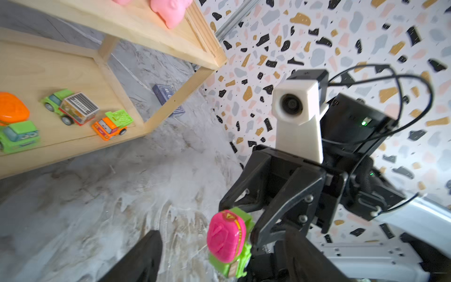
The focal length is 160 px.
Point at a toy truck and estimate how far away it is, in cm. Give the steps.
Location: (110, 126)
Edge pixels: (106, 116), (122, 134)
Size in pixels = √((122 - 106)² + (134 - 116)²) = 24 px
Real size ≈ 3.6 cm
Depth = focal length × real size / size in pixels = 160 × 3.6 / 24 = 24.0 cm
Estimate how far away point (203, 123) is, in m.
0.58
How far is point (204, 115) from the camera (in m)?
0.62
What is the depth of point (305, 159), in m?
0.17
